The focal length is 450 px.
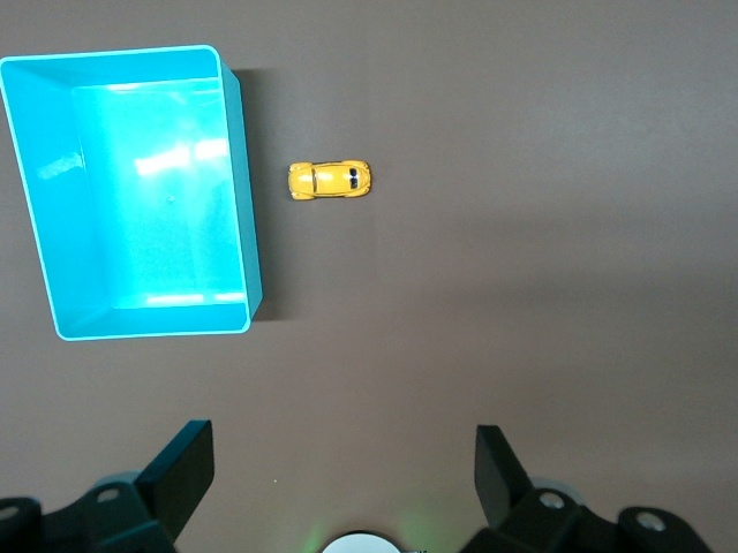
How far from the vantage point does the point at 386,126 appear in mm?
579

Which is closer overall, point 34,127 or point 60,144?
point 34,127

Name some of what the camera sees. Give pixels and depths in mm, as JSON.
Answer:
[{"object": "bin", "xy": [245, 196], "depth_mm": 559}]

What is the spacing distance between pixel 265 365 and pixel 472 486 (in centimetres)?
37.4

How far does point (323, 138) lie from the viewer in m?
0.584

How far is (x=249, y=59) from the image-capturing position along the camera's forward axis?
0.562 meters

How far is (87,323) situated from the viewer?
577mm

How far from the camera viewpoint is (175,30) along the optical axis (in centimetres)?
55.5

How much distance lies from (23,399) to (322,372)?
0.456m

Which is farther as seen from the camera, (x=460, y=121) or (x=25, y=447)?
(x=25, y=447)

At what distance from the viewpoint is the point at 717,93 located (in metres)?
0.567

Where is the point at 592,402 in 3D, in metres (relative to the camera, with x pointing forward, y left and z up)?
(0.665, -0.329, -0.182)

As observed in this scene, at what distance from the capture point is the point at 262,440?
2.242 ft

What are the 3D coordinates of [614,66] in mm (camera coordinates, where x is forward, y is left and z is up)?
(560, -305, 273)

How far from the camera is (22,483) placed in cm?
70.3

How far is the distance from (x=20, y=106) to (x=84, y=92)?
0.303 feet

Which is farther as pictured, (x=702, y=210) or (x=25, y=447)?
(x=25, y=447)

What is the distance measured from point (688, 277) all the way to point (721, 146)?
0.176 metres
